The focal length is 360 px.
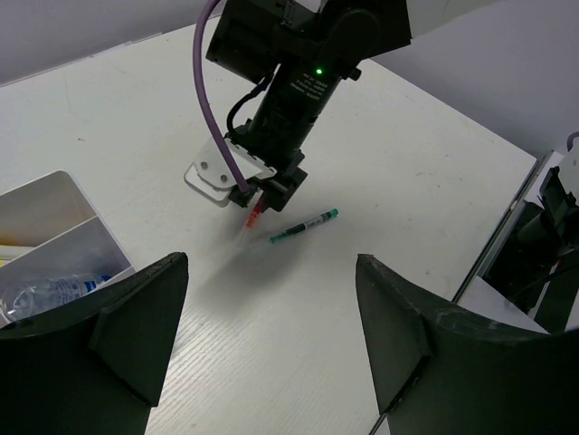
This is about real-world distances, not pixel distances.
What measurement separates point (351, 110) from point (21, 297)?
1.877 ft

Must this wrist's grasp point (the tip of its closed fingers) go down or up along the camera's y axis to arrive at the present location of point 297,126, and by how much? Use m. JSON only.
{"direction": "up", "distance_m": 0.106}

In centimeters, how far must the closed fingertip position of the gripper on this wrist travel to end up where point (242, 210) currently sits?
34.1

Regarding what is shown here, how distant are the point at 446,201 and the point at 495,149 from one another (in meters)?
0.200

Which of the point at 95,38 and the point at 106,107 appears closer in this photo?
the point at 106,107

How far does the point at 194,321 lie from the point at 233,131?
20.8cm

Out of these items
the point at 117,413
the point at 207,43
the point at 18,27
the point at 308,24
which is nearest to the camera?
the point at 117,413

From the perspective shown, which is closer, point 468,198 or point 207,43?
point 468,198

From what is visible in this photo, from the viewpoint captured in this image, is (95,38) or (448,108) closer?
(95,38)

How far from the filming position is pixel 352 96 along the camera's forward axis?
68.3cm

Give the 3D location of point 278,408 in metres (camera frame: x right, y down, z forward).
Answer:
(-0.004, 0.188, 0.355)

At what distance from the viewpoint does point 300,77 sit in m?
0.303

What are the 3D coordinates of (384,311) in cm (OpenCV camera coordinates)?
(3.0, 2.7, 10.6)

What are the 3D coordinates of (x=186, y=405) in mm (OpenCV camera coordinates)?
(-93, 179, 343)

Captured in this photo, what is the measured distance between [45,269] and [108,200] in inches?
6.69

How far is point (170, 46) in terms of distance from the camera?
26.79 inches

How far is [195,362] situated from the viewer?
367 mm

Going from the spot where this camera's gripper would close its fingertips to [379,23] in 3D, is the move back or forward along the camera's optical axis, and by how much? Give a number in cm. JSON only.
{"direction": "forward", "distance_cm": 10.6}

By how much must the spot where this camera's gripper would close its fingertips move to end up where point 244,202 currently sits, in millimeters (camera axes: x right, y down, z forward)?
(-27, -33, 156)

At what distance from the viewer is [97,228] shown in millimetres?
323

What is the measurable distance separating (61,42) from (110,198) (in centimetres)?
34.7

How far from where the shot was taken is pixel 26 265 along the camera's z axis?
0.290m

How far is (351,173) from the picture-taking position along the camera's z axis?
1.844 ft

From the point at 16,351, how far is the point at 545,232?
0.572m

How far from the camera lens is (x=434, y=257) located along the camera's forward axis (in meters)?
0.495

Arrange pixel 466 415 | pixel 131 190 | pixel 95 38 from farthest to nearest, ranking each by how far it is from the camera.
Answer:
pixel 95 38 > pixel 131 190 > pixel 466 415

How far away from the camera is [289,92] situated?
1.031ft
